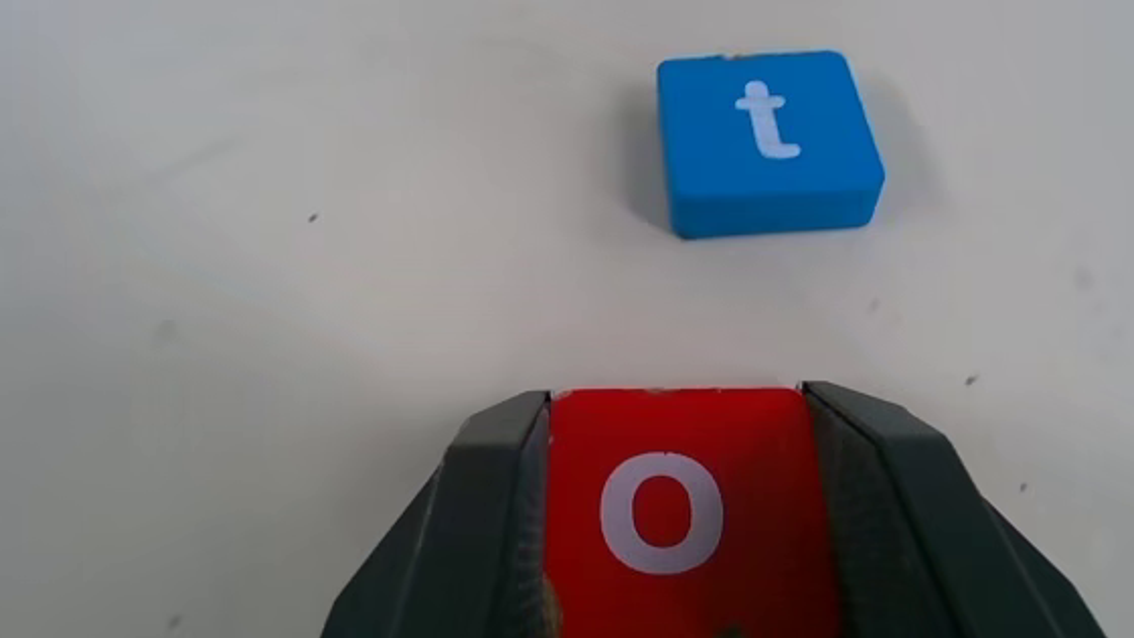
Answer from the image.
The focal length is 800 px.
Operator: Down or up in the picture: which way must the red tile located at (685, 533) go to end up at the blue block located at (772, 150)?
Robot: up
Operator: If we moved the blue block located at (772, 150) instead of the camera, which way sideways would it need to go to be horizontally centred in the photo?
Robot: left
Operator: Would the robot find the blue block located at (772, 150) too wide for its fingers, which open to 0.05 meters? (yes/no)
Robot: no
